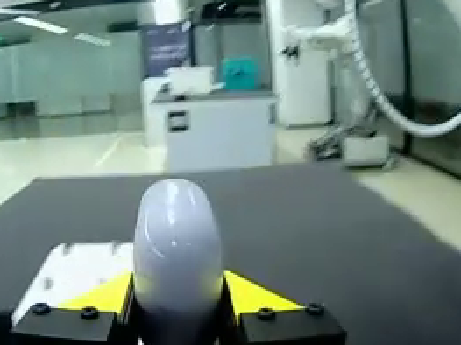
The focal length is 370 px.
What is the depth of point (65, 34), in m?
5.29
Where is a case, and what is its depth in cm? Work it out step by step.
Pixel: (179, 260)
Edges: (134, 271), (223, 271)
Apparent size = 223 - 134 = 89 px
Physical size ~ 2.6 cm
Depth = focal length * physical size / apparent size = 370 * 2.6 / 89 = 10.8 cm
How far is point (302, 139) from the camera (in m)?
3.97
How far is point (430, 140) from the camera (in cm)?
282.9
